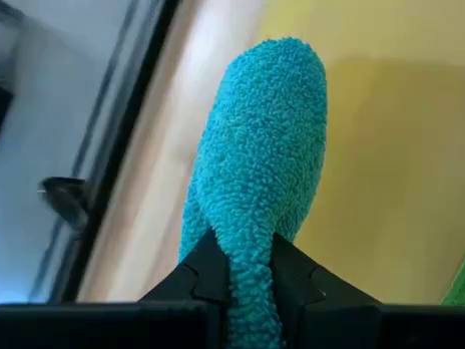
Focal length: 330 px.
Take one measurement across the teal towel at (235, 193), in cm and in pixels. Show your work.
Physical span ~ 4.3 cm
Opposite edges: (189, 185), (309, 208)
Span in the image = sqrt((309 - 189)**2 + (208 - 185)**2) = 122 px
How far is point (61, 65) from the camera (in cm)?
189.7
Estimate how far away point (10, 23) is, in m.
2.226
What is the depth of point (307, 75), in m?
0.115
